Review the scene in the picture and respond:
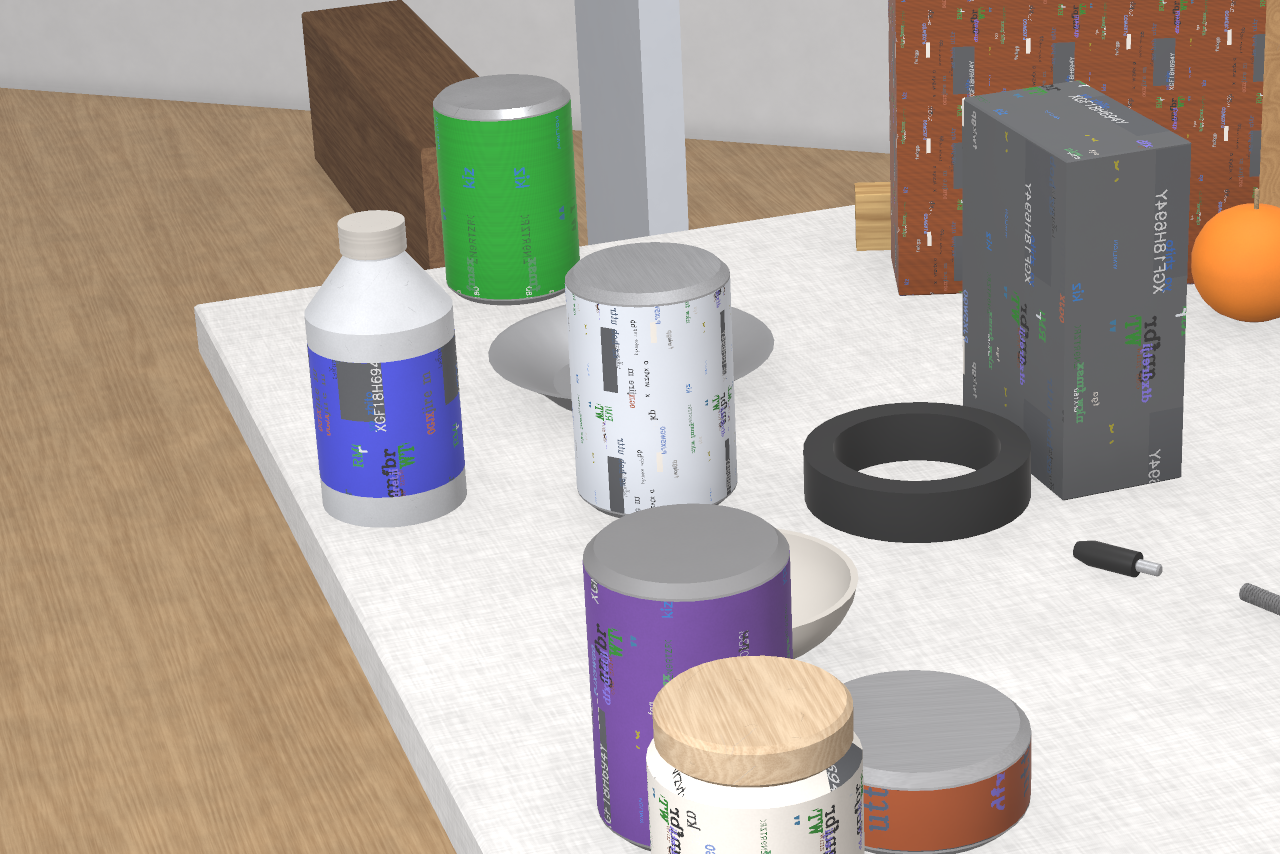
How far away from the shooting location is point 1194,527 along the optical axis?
4.218 feet

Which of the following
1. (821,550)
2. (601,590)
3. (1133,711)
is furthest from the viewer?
(821,550)

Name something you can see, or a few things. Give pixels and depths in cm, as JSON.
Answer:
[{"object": "can", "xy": [506, 188], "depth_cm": 154.8}, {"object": "plug", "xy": [1114, 559], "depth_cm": 124.2}]

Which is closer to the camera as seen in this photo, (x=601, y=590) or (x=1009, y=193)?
(x=601, y=590)

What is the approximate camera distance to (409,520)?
132.4cm

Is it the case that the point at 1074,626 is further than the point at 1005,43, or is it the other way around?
the point at 1005,43

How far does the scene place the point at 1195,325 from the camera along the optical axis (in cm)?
150.6

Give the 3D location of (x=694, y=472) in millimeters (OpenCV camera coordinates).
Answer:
(24, 20, 1308)

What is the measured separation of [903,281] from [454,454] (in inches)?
13.15

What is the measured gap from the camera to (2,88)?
211.20 inches

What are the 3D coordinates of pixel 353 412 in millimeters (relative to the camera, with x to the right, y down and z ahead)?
(-128, -6, 1304)

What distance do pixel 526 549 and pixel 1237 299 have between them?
41.6 centimetres

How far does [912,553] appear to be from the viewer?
4.182 feet

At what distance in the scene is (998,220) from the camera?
4.364 feet

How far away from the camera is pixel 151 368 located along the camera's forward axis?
13.275 ft

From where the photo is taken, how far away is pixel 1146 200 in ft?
4.178

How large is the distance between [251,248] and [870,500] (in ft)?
10.810

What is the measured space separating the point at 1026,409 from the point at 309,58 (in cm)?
356.2
